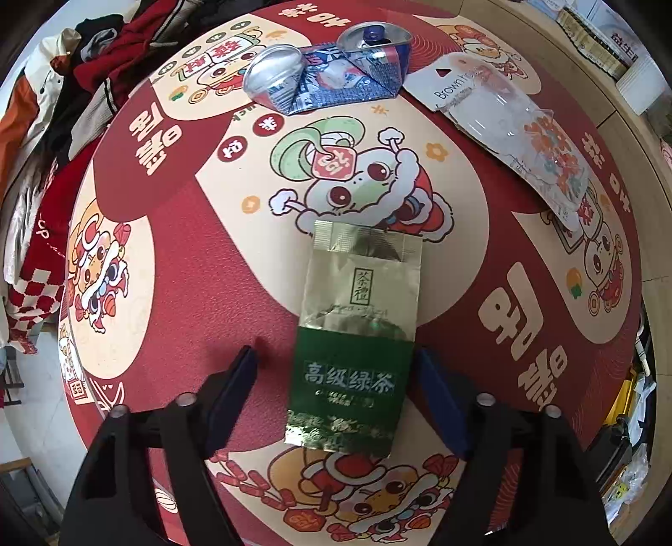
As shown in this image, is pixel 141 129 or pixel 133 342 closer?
pixel 133 342

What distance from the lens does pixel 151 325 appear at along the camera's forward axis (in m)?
0.128

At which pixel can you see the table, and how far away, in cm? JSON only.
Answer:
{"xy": [168, 261], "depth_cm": 13.3}

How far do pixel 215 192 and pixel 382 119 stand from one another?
11.4 cm

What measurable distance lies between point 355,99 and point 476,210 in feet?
0.344

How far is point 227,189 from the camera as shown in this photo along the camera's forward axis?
138 mm

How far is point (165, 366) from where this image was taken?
0.125 m

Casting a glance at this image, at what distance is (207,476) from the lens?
0.143ft

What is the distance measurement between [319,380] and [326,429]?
0.027 metres

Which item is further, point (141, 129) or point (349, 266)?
point (141, 129)

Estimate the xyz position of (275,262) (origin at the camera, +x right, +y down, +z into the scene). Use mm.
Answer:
(-30, -9, 130)

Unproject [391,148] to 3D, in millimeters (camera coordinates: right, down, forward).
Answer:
(34, -77, 137)

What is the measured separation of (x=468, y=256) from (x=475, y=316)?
0.033 meters

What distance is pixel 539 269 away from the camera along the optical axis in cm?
12.4

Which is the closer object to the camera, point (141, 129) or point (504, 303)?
point (504, 303)

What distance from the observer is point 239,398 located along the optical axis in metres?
0.089

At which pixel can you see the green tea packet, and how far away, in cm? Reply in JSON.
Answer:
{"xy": [357, 340], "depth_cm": 11.4}

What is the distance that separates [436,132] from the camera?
138mm

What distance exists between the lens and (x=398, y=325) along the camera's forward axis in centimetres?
11.4
